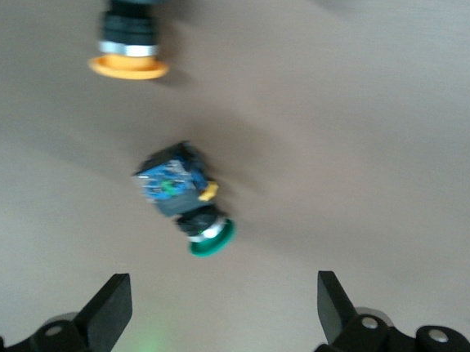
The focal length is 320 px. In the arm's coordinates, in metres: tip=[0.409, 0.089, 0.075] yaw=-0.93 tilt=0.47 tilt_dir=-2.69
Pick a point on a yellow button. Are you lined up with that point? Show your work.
Yellow button: pixel (127, 33)
Where the gripper would land: (242, 185)
Offset right in the image ~ -0.054 m
Offset up in the image ~ 0.110 m
Image right, in the arm's axes = (cos(yaw), sin(yaw)) = (cos(-0.93), sin(-0.93)) = (0.598, -0.802)
Image up, in the arm's axes = (-sin(yaw), cos(yaw)) = (0.802, 0.598)
Move = offset right * image right + offset up * image up = -0.054 * (0.598, -0.802) + 0.110 * (0.802, 0.598) = (0.056, 0.109) m
Goal = tip + move = (0.409, 0.089) + (0.056, 0.109) = (0.465, 0.198) m
Distance to move = sqrt(0.056**2 + 0.109**2) = 0.123 m
Lined up (within 0.02 m)? 0.123 >= 0.02, so no
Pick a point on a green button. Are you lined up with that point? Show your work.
Green button: pixel (182, 197)
Where the gripper would land: (242, 185)
Offset right in the image ~ -0.037 m
Offset up in the image ~ 0.008 m, ignoring height (the point only appears below the landing spot because of the viewpoint)
Image right, in the arm's axes = (cos(yaw), sin(yaw)) = (cos(-0.93), sin(-0.93)) = (0.598, -0.802)
Image up, in the arm's axes = (-sin(yaw), cos(yaw)) = (0.802, 0.598)
Move = offset right * image right + offset up * image up = -0.037 * (0.598, -0.802) + 0.008 * (0.802, 0.598) = (-0.016, 0.034) m
Goal = tip + move = (0.409, 0.089) + (-0.016, 0.034) = (0.393, 0.123) m
Distance to move = sqrt((-0.016)**2 + 0.034**2) = 0.038 m
Lined up (within 0.02 m)? 0.038 >= 0.02, so no
